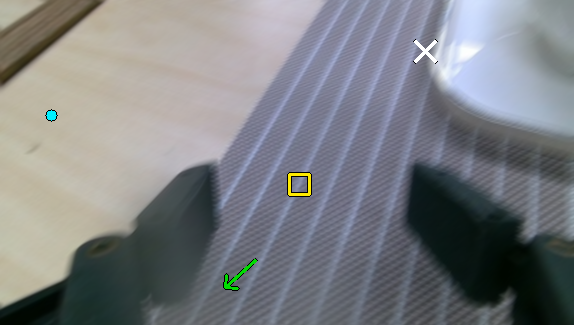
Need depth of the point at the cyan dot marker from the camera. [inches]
About 6.2in.
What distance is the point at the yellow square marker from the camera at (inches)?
About 4.9in.
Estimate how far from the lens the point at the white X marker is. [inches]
About 6.4in.
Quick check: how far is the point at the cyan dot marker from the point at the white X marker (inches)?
About 8.2in.
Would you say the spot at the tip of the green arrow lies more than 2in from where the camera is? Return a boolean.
True
